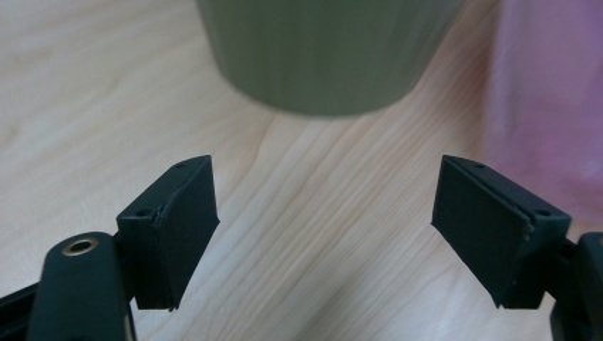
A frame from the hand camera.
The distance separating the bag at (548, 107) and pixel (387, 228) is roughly 16 centimeters.
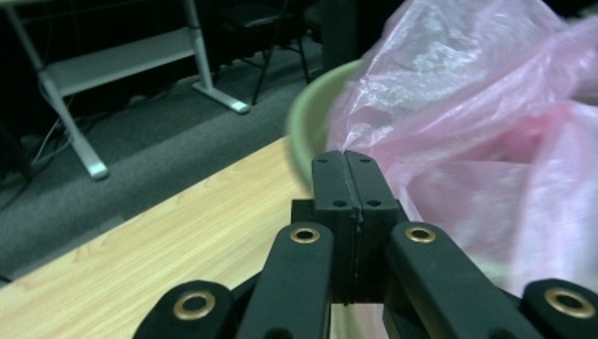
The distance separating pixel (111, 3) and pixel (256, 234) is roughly 180 centimeters.
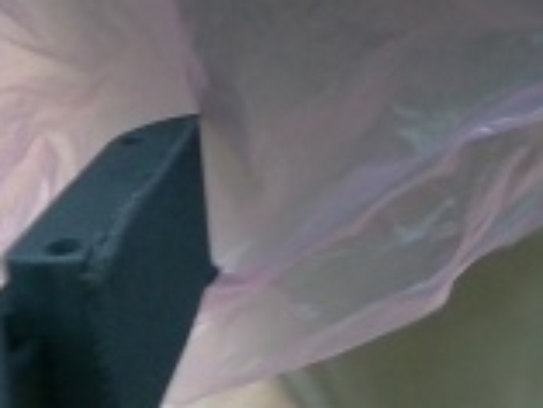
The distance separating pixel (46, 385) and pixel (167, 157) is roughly 3 centimeters.
